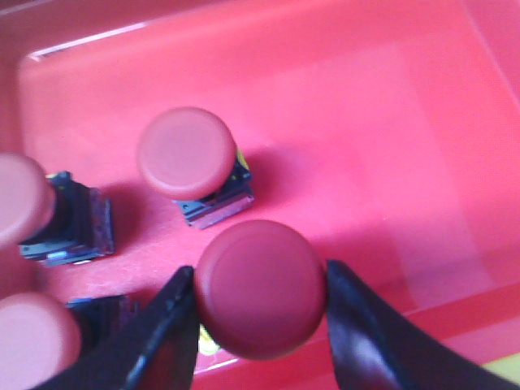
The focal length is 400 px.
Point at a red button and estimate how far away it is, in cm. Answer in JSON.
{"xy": [261, 276], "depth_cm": 10.7}
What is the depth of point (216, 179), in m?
0.156
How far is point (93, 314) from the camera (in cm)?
17.0
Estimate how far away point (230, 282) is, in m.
0.106
